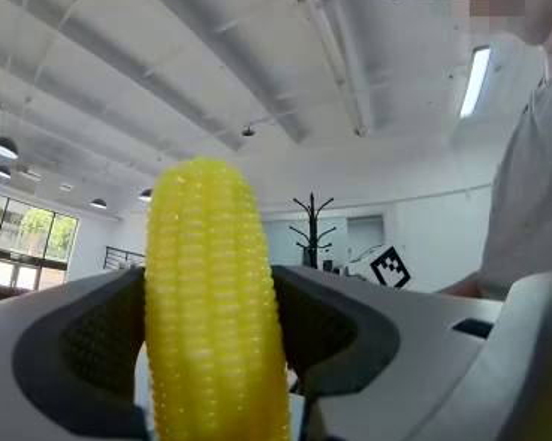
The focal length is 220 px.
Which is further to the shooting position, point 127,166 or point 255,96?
point 127,166

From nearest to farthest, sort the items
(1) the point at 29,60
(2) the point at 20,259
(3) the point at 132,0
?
(3) the point at 132,0 < (1) the point at 29,60 < (2) the point at 20,259

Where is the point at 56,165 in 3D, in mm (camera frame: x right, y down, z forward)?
(-6221, -1259, 4400)

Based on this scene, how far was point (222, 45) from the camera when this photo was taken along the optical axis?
2134 millimetres

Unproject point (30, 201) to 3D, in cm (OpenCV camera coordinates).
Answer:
(-720.1, -8.0, 432.2)

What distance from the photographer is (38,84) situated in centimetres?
191.1

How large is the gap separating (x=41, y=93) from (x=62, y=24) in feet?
6.386

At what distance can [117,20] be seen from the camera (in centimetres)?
153.4

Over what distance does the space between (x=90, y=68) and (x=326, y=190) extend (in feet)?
15.251

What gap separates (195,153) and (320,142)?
2.870 m

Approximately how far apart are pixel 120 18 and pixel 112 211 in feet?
20.637

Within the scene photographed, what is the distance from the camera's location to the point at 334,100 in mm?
3289

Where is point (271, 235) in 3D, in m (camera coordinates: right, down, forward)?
(-0.115, 0.407, 6.378)

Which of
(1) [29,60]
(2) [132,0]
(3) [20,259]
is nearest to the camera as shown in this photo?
(2) [132,0]

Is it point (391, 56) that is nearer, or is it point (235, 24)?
point (235, 24)

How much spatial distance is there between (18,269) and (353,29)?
30.909 feet

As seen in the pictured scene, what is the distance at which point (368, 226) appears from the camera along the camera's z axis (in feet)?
19.134

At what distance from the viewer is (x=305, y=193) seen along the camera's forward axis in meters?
4.545

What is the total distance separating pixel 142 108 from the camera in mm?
3271

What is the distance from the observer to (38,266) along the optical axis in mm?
4676

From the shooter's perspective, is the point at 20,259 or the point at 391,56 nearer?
the point at 391,56

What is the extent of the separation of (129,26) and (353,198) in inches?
173.29

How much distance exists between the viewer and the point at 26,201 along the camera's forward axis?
4198 millimetres
